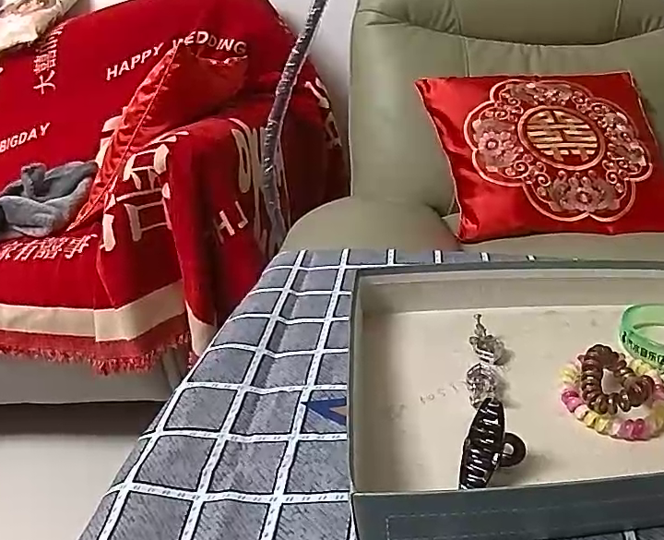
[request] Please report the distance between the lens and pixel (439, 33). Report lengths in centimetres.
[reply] Looks like 109.4 cm.
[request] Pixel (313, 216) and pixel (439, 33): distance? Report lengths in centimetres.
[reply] ~56.4 cm
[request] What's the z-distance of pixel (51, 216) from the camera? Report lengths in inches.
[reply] The camera is 41.4 in from pixel (51, 216).
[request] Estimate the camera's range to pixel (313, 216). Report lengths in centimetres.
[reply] Looks like 79.8 cm.
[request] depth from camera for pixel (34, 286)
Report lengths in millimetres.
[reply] Roughly 964 mm from the viewpoint.
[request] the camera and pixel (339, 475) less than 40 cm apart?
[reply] Yes.
